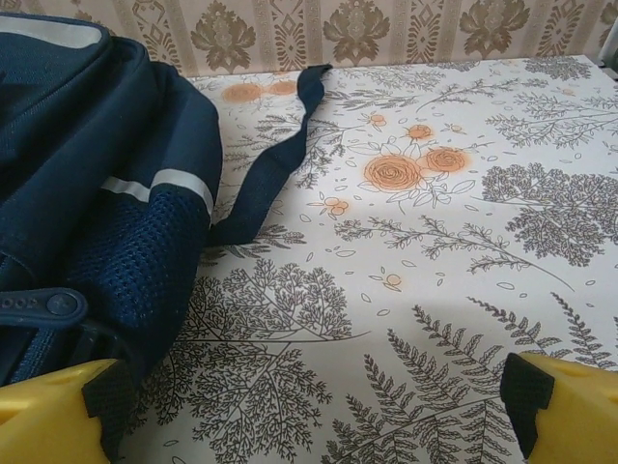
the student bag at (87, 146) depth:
16.7 cm.
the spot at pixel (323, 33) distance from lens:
39.8 cm.
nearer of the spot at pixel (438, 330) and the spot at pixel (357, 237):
The spot at pixel (438, 330).
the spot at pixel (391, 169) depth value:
27.2 cm.
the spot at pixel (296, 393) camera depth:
17.0 cm.
